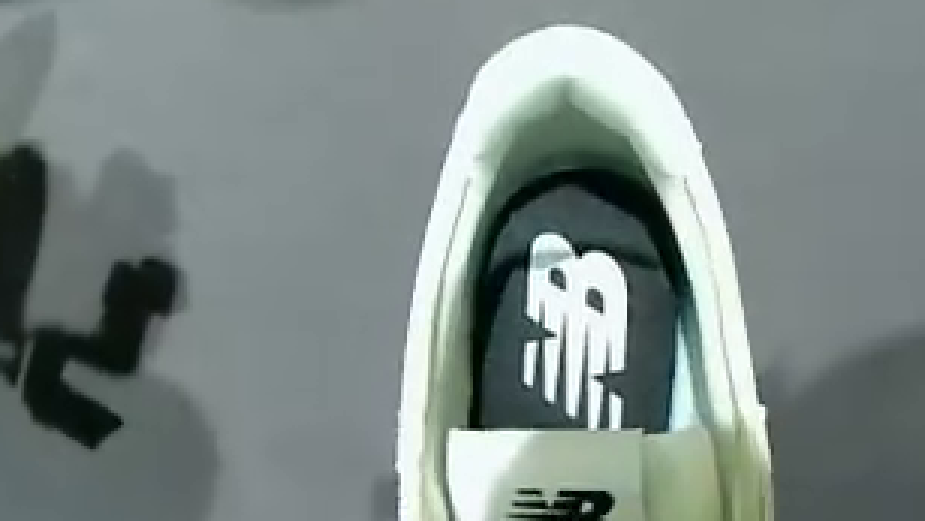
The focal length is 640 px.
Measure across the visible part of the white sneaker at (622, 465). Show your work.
Physical size ≈ 7.6 cm
Opposite edges: (401, 489), (766, 451)
Size in the image = √((766 − 401)² + (489 − 451)²) = 367 px
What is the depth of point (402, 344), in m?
0.232
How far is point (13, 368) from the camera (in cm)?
23.9
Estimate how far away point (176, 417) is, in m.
0.231
